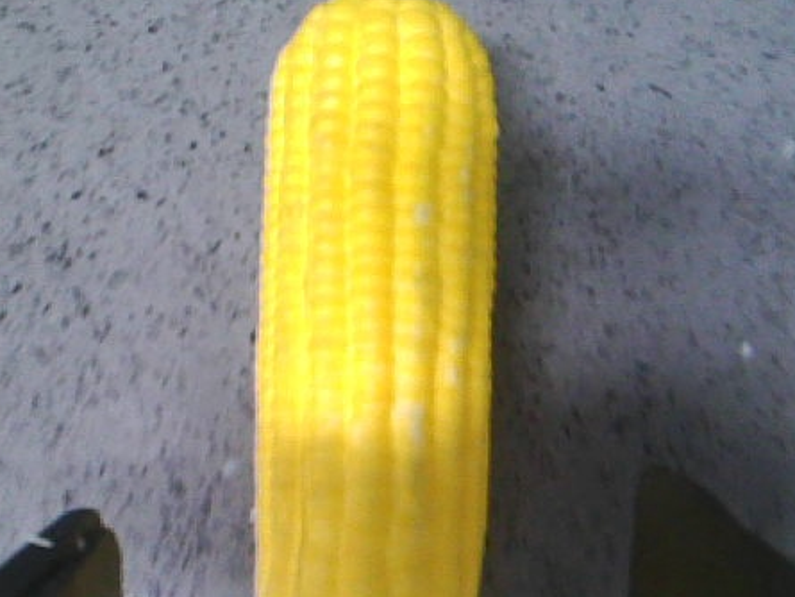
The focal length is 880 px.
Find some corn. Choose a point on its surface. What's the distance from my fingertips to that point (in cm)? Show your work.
Where the fingertips would meet: at (388, 567), depth ≈ 11.7 cm
Corn: at (377, 258), depth ≈ 16.5 cm
Forward = object depth − fingertip depth = 16.5 − 11.7 = 4.8 cm
Right of the fingertips ≈ -0.1 cm
Down from the fingertips ≈ -4.5 cm
Distance = √(forward² + right² + down²) = √(4.8² + (-0.1)² + (-4.5)²) = 6.6 cm
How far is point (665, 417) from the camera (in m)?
0.208
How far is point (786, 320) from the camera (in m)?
0.212
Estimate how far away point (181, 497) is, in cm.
20.4
